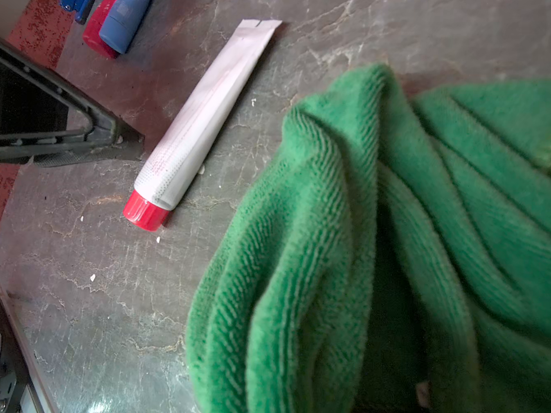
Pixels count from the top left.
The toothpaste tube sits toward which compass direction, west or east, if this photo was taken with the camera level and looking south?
east
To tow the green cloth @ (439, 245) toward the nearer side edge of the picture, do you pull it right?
yes
